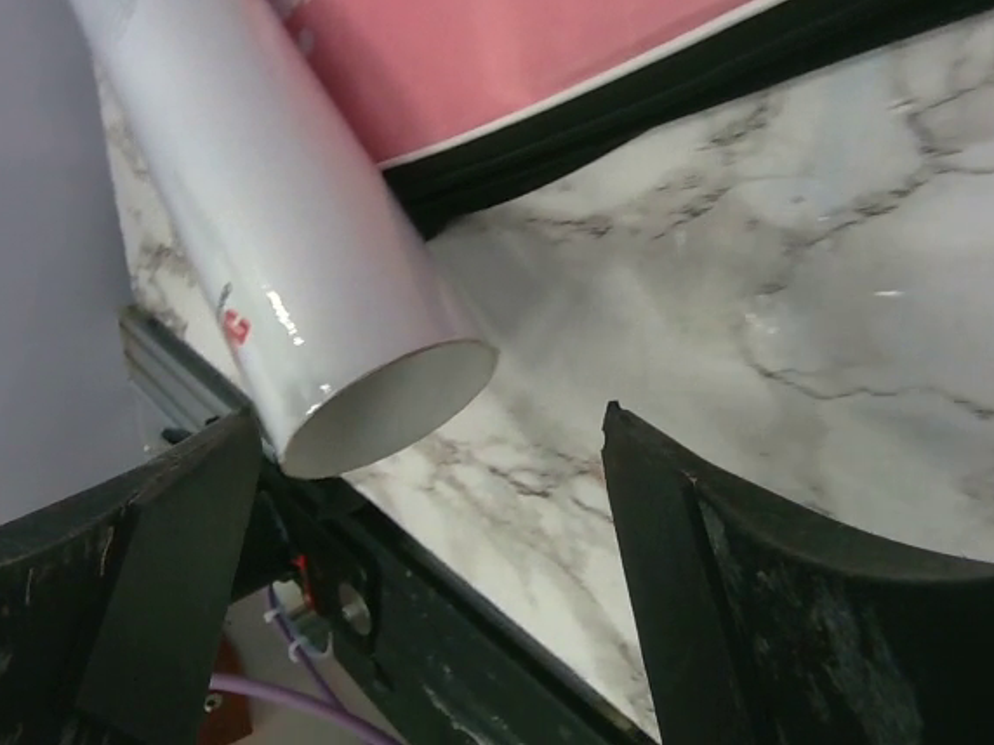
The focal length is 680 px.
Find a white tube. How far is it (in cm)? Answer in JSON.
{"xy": [358, 351], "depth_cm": 16.1}
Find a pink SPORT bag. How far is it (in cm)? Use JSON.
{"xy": [490, 51], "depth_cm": 18.6}
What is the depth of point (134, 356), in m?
0.604
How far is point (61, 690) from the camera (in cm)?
7.4
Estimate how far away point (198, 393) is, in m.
0.498
